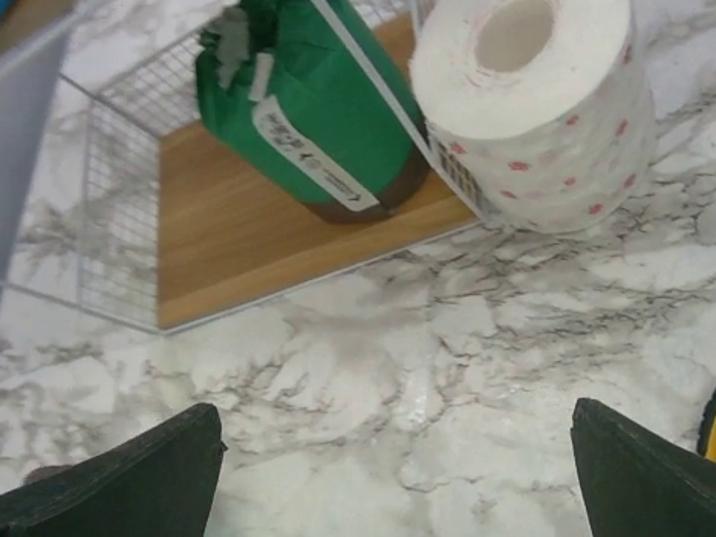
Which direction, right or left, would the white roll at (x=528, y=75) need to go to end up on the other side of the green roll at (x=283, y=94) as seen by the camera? left
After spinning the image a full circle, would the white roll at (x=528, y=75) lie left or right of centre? right
